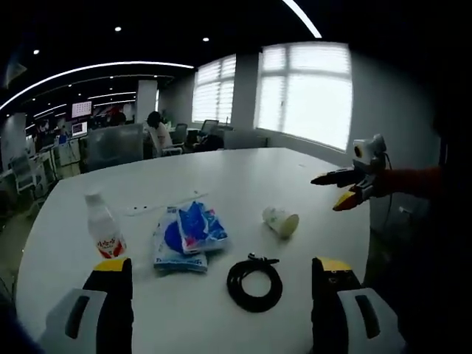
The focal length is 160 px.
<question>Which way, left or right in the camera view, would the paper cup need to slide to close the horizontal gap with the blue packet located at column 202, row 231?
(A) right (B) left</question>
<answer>(B)</answer>
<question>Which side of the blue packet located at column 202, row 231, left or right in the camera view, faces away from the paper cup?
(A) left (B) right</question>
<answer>(A)</answer>
